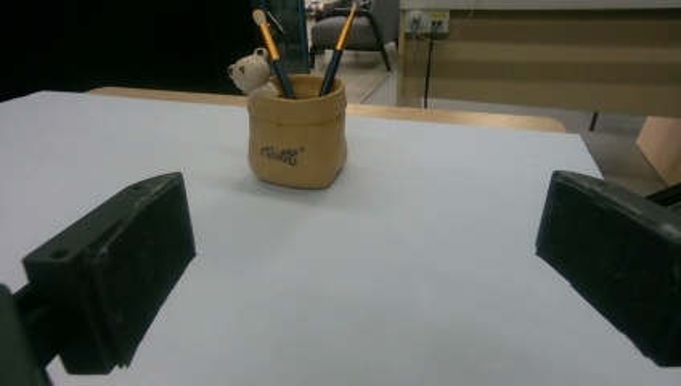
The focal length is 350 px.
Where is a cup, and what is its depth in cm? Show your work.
Position in the image: (296, 140)
Opposite edges: (249, 131), (344, 131)
Span in the image = 344 - 249 = 95 px
True span ≈ 7.6 cm
Depth = focal length · true span / span in the image = 350 · 7.6 / 95 = 28.0 cm
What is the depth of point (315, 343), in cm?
17.0
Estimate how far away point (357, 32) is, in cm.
306.0
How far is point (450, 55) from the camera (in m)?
1.40
